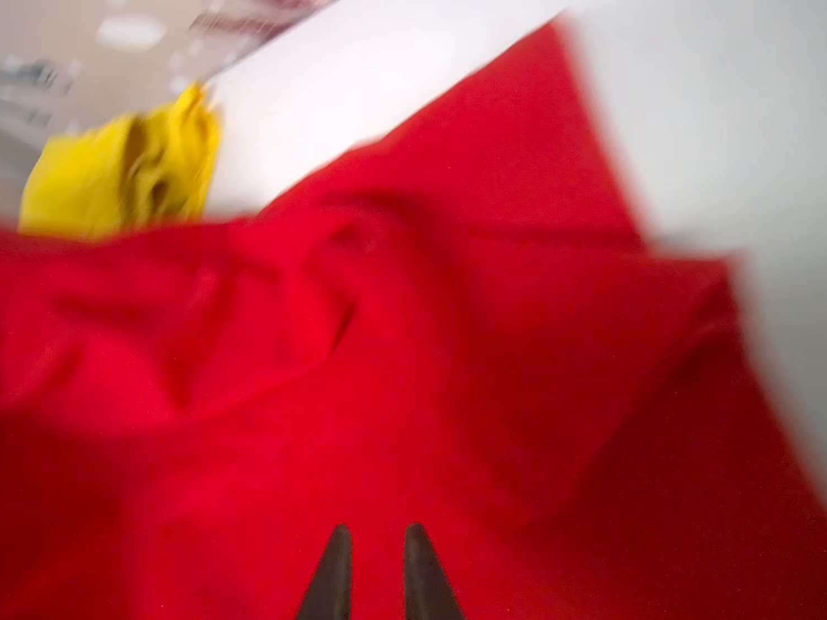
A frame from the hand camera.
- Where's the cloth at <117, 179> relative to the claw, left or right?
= left
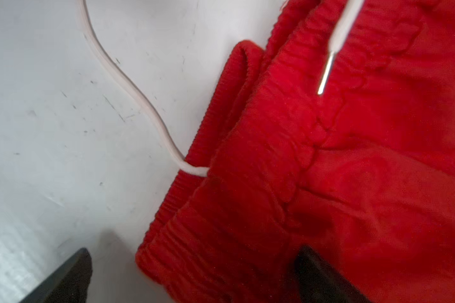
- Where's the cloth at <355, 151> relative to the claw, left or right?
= right
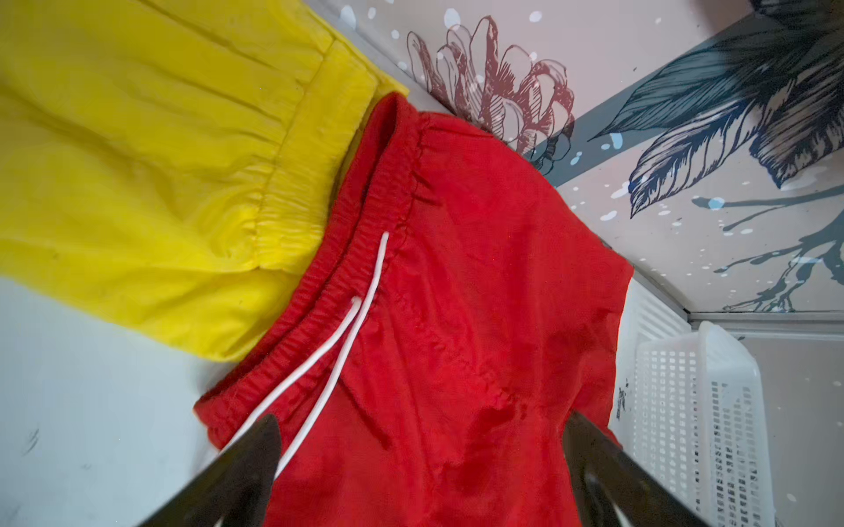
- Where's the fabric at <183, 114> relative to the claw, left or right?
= left
